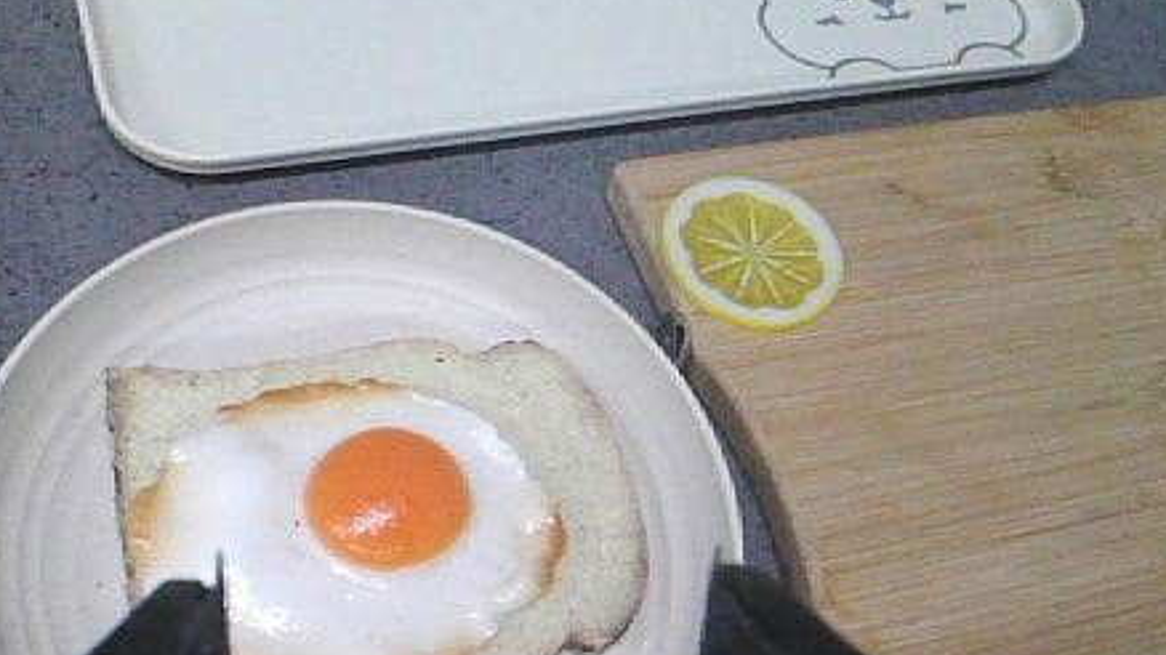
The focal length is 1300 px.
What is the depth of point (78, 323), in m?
0.352
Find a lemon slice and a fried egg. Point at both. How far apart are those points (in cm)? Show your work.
Lemon slice: pixel (749, 248), depth ≈ 40.9 cm
Fried egg: pixel (368, 515), depth ≈ 32.7 cm
Offset across the image ≈ 13.5 cm
Depth offset = 40.9 − 32.7 = 8.2 cm
Total distance = √(offset across the image² + depth offset²) = √(13.5² + 8.2²) = 15.8 cm
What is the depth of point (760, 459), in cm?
37.1
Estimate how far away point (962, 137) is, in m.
0.458
